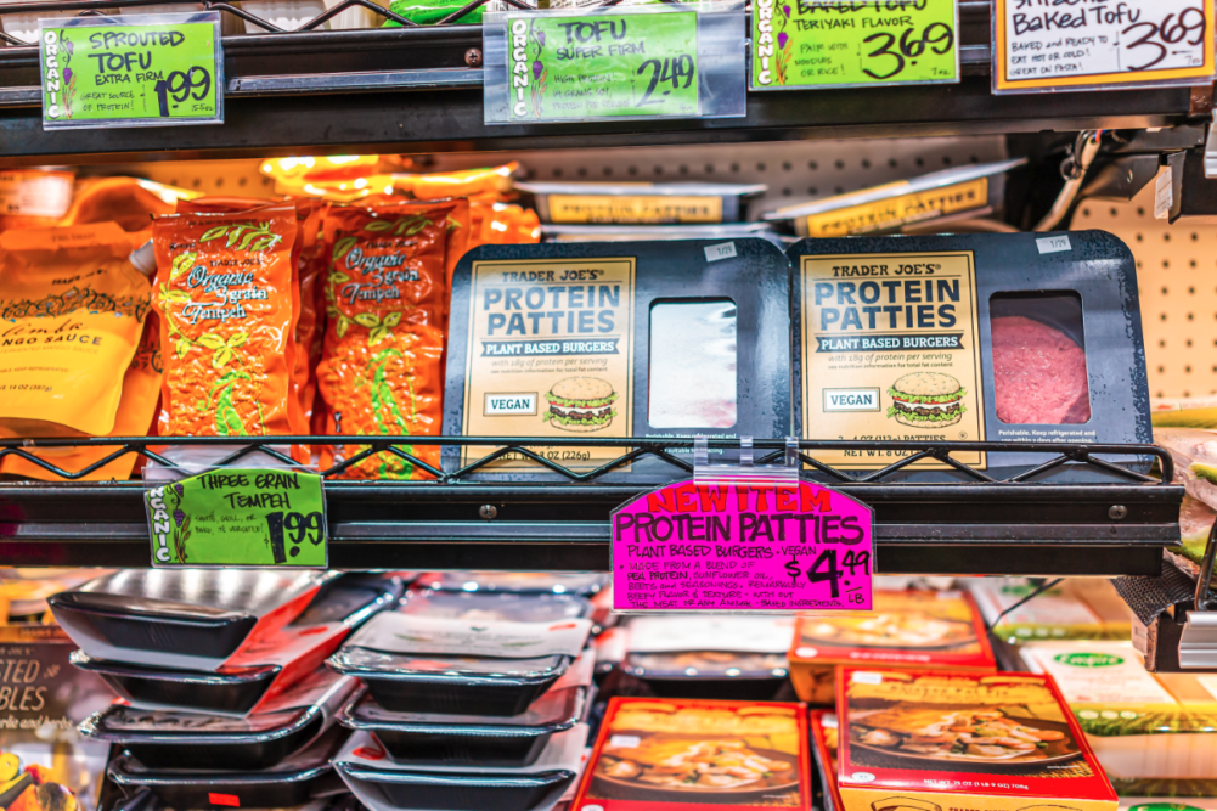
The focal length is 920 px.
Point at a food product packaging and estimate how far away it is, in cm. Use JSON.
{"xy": [972, 348], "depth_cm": 56.6}
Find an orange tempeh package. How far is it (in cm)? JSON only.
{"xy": [387, 326], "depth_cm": 64.0}
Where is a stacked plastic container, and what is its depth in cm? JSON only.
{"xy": [220, 680], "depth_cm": 65.9}
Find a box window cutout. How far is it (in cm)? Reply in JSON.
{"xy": [1040, 358], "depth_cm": 56.4}
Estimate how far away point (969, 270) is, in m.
0.581
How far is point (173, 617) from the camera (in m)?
0.654
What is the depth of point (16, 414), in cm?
60.9
